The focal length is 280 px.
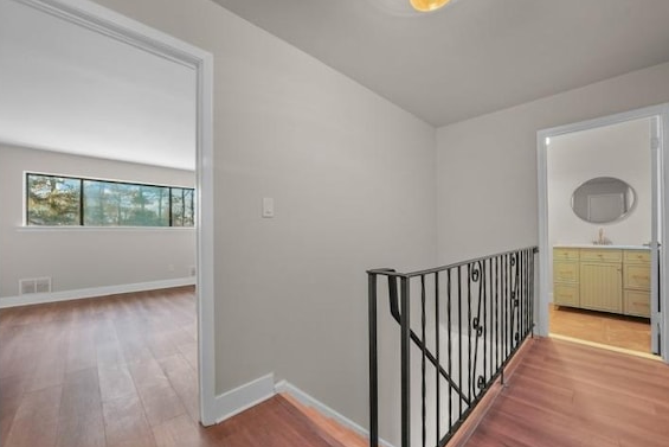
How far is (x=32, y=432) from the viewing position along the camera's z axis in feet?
4.21

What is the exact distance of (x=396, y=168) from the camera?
9.36 feet

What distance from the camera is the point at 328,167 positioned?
2.12m

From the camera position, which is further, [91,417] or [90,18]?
[91,417]

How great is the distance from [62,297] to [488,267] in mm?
6004

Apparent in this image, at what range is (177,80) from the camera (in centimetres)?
236

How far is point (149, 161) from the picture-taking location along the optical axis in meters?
4.92

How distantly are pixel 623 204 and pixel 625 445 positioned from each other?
3679mm

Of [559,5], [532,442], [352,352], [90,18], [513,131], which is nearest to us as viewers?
[90,18]

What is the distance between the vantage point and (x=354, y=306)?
2269 mm

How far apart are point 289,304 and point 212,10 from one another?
1754mm

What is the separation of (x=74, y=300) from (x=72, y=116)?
2.83 meters

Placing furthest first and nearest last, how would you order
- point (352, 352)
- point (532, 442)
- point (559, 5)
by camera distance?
1. point (352, 352)
2. point (559, 5)
3. point (532, 442)

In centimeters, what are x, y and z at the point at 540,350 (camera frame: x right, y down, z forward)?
(178, 110, 241)

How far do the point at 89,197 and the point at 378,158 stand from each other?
4927mm

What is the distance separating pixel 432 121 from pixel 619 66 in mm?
1511

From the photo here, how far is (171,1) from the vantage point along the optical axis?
1.37 metres

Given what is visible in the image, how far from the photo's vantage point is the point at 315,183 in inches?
79.1

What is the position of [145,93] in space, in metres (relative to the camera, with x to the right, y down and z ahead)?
(-1.75, -1.19, 2.52)

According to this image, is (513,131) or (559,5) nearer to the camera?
(559,5)

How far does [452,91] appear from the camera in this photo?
2.61 metres

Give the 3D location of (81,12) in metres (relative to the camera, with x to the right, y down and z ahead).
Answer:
(-1.04, -0.86, 1.12)

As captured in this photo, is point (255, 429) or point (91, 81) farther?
point (91, 81)
